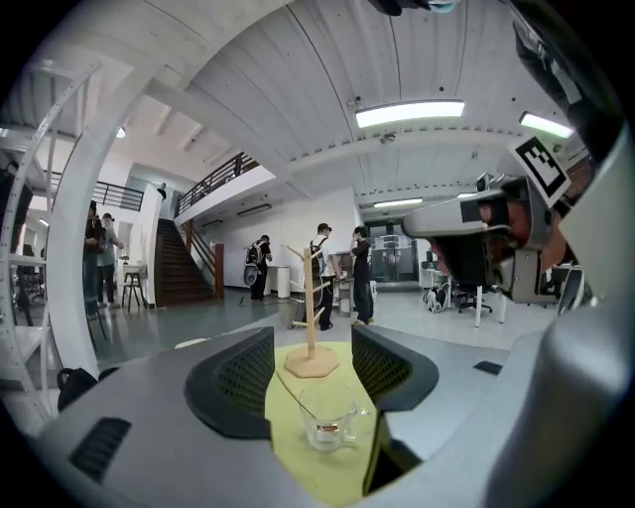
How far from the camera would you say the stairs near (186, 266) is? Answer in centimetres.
327.4 cm.

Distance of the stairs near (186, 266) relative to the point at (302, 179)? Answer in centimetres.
371.6 cm.

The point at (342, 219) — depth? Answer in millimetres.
3372 mm.

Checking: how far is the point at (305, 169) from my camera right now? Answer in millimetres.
2434 mm.

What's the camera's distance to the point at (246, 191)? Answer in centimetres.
296.4 cm.

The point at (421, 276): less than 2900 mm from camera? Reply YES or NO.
NO.

